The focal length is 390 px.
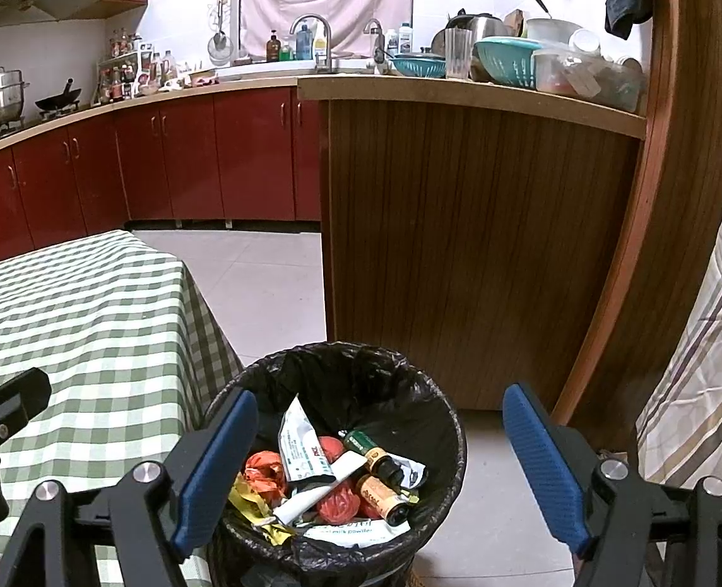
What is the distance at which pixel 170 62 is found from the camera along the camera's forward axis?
1.850 metres

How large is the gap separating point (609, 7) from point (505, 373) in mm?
762

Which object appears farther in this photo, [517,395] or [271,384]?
[271,384]

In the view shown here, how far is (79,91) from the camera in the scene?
4.876 feet

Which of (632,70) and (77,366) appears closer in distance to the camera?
(77,366)

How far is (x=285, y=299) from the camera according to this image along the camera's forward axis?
145.9 cm

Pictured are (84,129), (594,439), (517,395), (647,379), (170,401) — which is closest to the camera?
(517,395)

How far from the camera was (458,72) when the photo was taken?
841 millimetres

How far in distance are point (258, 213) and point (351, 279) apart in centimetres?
131.5

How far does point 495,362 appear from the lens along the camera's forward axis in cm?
79.9

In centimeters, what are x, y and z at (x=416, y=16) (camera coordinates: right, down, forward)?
(29.3, -154.8, 174.4)

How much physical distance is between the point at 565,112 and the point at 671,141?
0.182 m

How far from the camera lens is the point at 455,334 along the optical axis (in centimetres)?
77.5

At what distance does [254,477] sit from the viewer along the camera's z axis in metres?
0.297

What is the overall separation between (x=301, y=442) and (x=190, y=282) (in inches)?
9.43

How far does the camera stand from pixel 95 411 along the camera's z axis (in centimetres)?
22.7

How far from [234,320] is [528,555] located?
1.174 meters

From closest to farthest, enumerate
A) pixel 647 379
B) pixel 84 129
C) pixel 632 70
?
pixel 632 70 → pixel 647 379 → pixel 84 129

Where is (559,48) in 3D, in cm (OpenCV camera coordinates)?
(31.6, -39.8, 47.5)

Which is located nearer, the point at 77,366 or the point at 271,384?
the point at 77,366

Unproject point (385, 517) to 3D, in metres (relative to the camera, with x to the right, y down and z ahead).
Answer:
(0.019, 0.187, 0.285)

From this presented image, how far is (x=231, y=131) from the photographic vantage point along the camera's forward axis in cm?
166.0

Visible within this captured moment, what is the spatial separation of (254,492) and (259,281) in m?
1.339
